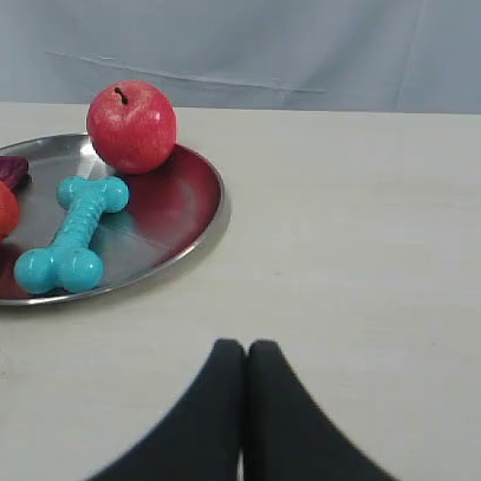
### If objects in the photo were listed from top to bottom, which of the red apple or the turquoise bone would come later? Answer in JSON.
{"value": "the turquoise bone"}

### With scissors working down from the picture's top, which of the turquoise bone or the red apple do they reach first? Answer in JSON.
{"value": "the red apple"}

